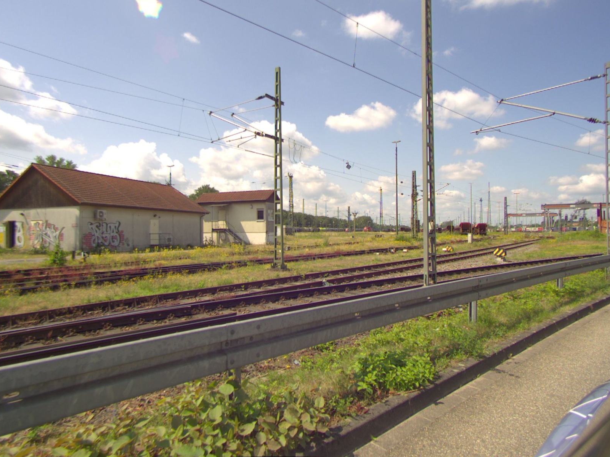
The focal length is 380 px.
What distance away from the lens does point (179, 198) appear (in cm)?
3856

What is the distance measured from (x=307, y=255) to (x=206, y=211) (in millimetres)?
18055

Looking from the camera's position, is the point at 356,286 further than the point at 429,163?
Yes

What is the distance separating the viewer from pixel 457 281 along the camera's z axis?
1257 cm

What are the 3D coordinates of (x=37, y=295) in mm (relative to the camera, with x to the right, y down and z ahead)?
(-6928, 1672, 9353)

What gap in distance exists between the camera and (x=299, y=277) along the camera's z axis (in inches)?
525

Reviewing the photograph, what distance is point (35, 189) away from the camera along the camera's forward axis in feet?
88.8

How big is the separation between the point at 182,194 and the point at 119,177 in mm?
7434

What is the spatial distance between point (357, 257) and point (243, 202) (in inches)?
904

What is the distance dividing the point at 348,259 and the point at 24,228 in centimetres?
2456

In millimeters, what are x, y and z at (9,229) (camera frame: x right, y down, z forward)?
(-24111, 119, 29281)

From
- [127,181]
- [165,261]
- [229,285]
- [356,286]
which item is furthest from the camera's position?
[127,181]

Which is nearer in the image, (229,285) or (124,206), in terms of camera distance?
(229,285)

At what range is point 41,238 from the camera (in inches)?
1056

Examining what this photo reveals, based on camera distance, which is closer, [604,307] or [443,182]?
[604,307]

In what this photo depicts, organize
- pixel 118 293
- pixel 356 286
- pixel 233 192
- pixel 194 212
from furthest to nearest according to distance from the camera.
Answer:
pixel 233 192 → pixel 194 212 → pixel 356 286 → pixel 118 293

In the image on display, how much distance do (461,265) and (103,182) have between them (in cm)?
2798

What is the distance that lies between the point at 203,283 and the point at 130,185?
26299mm

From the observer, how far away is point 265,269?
1628 cm

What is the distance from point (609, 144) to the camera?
582 inches

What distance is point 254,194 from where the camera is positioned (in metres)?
43.4

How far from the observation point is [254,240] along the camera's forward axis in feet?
140

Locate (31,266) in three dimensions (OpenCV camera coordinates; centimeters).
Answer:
(-1322, 177, 1746)
